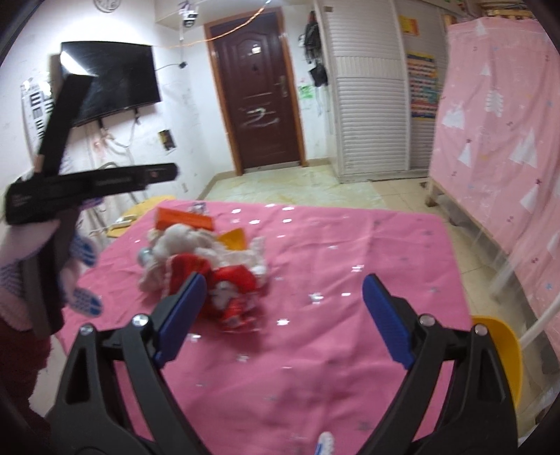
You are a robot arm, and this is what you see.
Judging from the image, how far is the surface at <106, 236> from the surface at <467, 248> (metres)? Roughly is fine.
Around 2.1 meters.
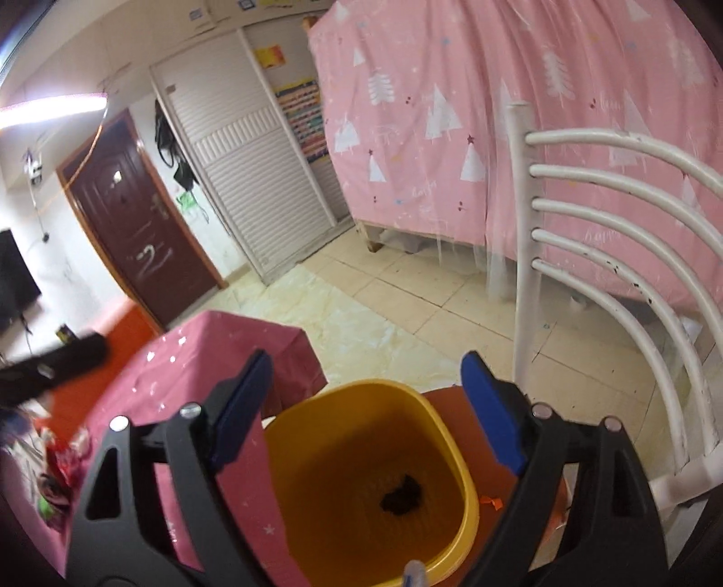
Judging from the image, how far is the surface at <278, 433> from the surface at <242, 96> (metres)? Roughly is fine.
Around 2.1 meters.
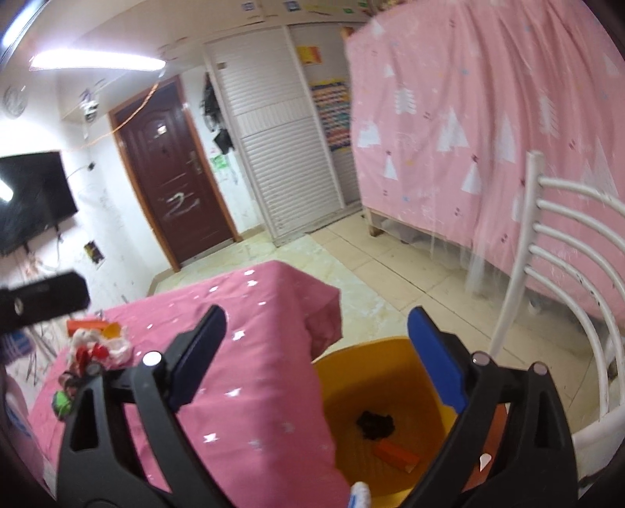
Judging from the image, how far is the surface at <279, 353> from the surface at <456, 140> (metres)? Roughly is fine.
Around 1.1 meters.
